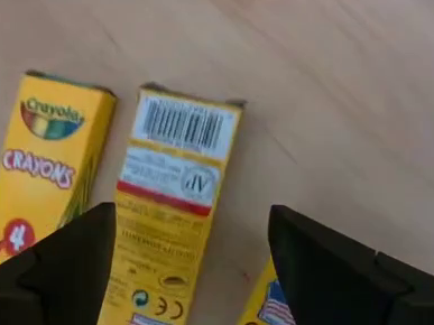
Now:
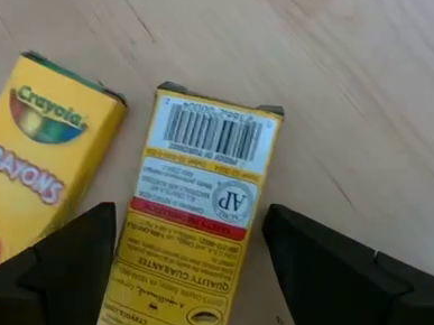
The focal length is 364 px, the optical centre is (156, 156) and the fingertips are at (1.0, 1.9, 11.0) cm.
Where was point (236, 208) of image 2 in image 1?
[200, 188]
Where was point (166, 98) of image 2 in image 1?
[146, 96]
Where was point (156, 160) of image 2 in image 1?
[137, 149]
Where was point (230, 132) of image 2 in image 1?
[196, 124]
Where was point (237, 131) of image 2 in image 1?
[202, 123]
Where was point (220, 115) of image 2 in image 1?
[188, 110]
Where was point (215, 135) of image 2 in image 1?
[184, 127]
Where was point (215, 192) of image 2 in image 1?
[183, 175]
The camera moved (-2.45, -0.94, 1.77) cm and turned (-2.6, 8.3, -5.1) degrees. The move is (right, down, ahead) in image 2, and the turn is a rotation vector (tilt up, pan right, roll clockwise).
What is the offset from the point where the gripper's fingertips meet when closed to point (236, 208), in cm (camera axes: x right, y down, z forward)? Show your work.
In image 1: (200, 188)
Lens distortion: small
Without the rotation = (200, 188) rotated by (2.6, -8.3, 5.1) degrees = (145, 173)
Parallax in x = 145 − 236 = -91 px
Pixels from centre = 145 − 156 = -11 px
Depth = (focal length × move right − pixels from centre × move ahead) ÷ parallax = (364 × (-2.45) − (-11) × 1.77) ÷ (-91) = (-891.8 − (-19.47)) ÷ (-91) = -872.33 ÷ (-91) = 9.6 cm
Right of the camera = (x − centre x) × depth ÷ focal length = (236 − 156) × 9.6 ÷ 364 = 2.1 cm
Down from the camera = (y − centre y) × depth ÷ focal length = (208 − 156) × 9.6 ÷ 364 = 1.4 cm
Offset = (right, down, depth) − fingertips = (2.1, 1.4, 9.6) − (1.0, 1.9, 11.0) = (1.1, -0.5, -1.4) cm
If I closed now, would that point be between the fingertips? yes
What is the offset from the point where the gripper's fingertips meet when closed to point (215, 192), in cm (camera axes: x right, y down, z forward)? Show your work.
In image 1: (183, 175)
Lens distortion: small
Without the rotation = (183, 175) rotated by (2.6, -8.3, 5.1) degrees = (129, 158)
Parallax in x = 129 − 215 = -86 px
Pixels from centre = 129 − 156 = -27 px
Depth = (focal length × move right − pixels from centre × move ahead) ÷ parallax = (364 × (-2.45) − (-27) × 1.77) ÷ (-86) = (-891.8 − (-47.79)) ÷ (-86) = -844.01 ÷ (-86) = 9.8 cm
Right of the camera = (x − centre x) × depth ÷ focal length = (215 − 156) × 9.8 ÷ 364 = 1.6 cm
Down from the camera = (y − centre y) × depth ÷ focal length = (192 − 156) × 9.8 ÷ 364 = 1.0 cm
Offset = (right, down, depth) − fingertips = (1.6, 1.0, 9.8) − (1.0, 1.9, 11.0) = (0.6, -0.9, -1.2) cm
If I closed now, would that point be between the fingertips? maybe
